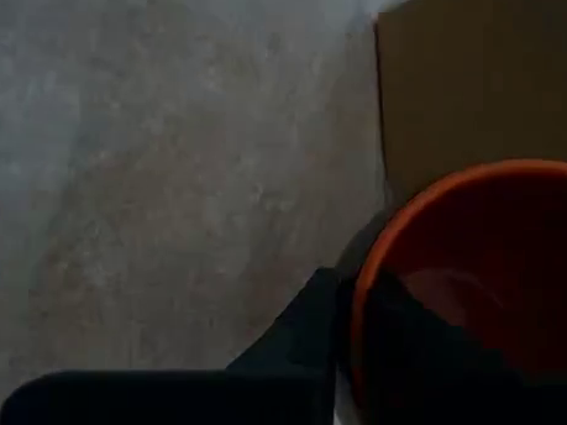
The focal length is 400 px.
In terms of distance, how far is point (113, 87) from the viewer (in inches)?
5.98

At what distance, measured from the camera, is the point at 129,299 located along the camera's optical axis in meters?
0.144

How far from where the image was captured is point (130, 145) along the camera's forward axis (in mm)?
153

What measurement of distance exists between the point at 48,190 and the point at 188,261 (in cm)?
5.5

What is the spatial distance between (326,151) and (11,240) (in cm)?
16.5

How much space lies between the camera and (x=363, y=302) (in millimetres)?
83

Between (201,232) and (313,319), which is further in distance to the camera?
(201,232)

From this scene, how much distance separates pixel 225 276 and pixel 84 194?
65 millimetres

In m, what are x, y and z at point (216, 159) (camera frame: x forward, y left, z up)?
(0.181, 0.030, 0.023)

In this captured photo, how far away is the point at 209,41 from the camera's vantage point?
18.8cm

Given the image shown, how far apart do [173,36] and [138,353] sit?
12.9 cm

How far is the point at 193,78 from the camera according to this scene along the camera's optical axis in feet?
0.586

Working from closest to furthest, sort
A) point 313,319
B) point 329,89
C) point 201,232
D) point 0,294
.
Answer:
point 313,319 < point 0,294 < point 201,232 < point 329,89

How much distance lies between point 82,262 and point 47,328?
0.022 metres

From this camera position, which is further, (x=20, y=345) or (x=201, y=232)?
(x=201, y=232)

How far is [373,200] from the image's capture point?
10.61 inches

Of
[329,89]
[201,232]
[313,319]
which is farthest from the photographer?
[329,89]

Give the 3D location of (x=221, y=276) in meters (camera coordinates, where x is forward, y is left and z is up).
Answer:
(0.173, 0.026, -0.027)

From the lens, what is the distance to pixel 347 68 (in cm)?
27.1

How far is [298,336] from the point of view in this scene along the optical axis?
0.065m

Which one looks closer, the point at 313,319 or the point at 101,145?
the point at 313,319

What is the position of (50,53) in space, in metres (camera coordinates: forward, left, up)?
(0.139, 0.078, 0.053)

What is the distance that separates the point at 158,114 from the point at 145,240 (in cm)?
5.1
